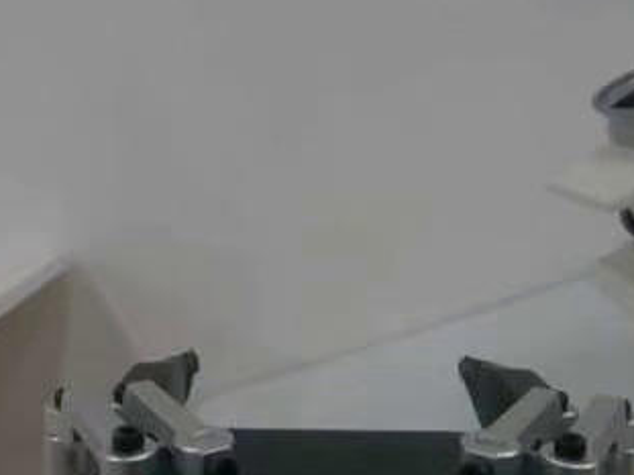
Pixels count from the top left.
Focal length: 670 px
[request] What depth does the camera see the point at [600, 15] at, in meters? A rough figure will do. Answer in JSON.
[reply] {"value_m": 0.64}
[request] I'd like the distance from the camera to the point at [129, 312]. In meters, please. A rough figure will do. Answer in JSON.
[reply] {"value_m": 0.73}
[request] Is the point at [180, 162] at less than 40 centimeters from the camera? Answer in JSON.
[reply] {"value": false}
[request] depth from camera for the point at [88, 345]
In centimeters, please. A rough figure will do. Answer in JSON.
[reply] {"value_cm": 74}
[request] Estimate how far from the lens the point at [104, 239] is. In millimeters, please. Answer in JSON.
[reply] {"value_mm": 706}
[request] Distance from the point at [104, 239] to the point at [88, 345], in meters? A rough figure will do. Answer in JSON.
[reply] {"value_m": 0.13}
